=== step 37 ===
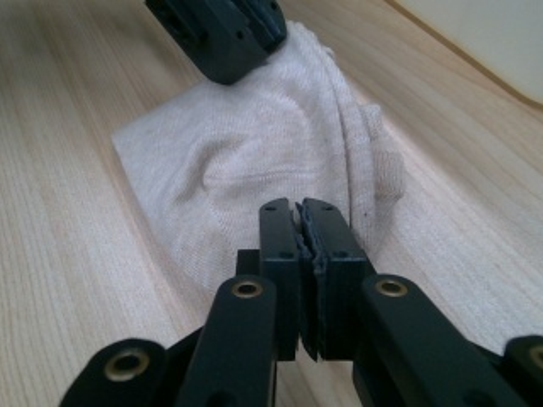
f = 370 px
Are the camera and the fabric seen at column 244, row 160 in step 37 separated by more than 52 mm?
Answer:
yes
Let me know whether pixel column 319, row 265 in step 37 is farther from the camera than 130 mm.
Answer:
no
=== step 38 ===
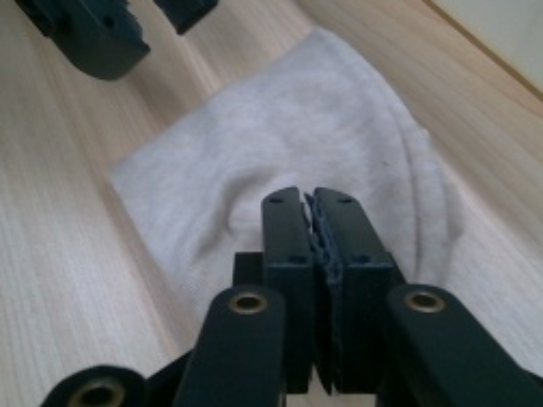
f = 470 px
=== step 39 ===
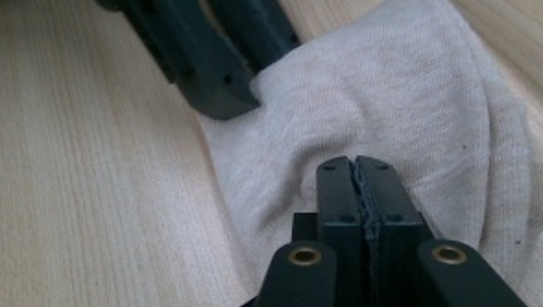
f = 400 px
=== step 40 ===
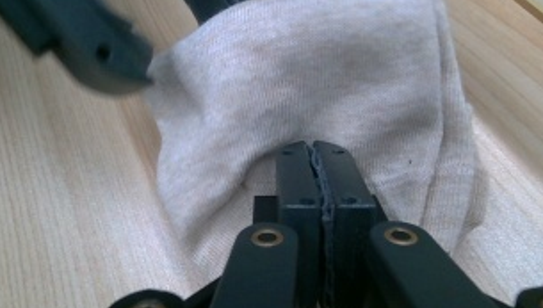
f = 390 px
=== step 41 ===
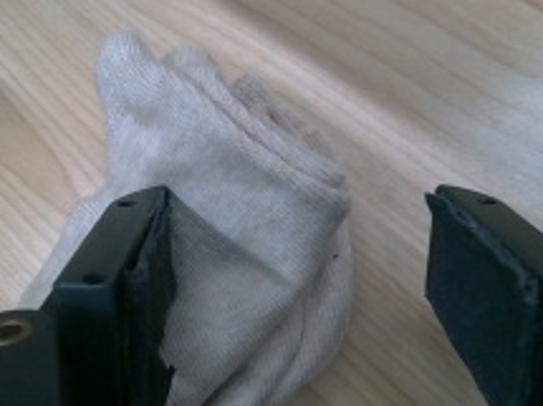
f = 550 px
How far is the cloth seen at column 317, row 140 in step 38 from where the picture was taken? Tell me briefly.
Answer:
Estimated at 109 mm.
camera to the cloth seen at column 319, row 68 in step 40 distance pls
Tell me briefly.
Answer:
Maybe 82 mm.
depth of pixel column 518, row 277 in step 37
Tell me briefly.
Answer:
Maybe 111 mm.
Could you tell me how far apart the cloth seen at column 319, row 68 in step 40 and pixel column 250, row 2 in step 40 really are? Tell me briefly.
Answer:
roughly 22 mm
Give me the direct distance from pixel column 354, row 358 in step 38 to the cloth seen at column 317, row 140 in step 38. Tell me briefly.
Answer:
My estimate is 54 mm.
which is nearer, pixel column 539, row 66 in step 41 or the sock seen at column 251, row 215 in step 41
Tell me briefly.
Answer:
Should be the sock seen at column 251, row 215 in step 41.
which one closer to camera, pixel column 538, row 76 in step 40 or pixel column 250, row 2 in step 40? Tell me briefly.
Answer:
Pixel column 250, row 2 in step 40 is nearer.
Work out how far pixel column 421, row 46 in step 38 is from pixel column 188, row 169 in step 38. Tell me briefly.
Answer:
It's about 109 mm.
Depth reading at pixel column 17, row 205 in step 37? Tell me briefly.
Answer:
I'd say 146 mm.
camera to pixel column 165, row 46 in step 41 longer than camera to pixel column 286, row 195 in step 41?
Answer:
yes
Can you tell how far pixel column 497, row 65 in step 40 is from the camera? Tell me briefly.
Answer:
It's roughly 130 mm from the lens.
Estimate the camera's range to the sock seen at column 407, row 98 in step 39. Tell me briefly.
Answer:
About 93 mm from the camera.
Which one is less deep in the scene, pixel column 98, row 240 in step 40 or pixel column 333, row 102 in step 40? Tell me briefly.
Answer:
Pixel column 333, row 102 in step 40, it seems.
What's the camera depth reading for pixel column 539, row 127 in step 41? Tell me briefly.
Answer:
121 mm.
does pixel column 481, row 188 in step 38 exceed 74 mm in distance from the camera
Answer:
yes
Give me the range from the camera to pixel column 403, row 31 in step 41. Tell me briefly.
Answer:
I'd estimate 132 mm.
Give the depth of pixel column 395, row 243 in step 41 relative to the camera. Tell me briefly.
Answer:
123 mm.
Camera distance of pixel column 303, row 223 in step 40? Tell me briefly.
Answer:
The camera is 66 mm from pixel column 303, row 223 in step 40.
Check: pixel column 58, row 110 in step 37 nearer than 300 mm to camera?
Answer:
yes
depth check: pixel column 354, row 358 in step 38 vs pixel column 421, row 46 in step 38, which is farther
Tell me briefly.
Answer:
That's pixel column 421, row 46 in step 38.
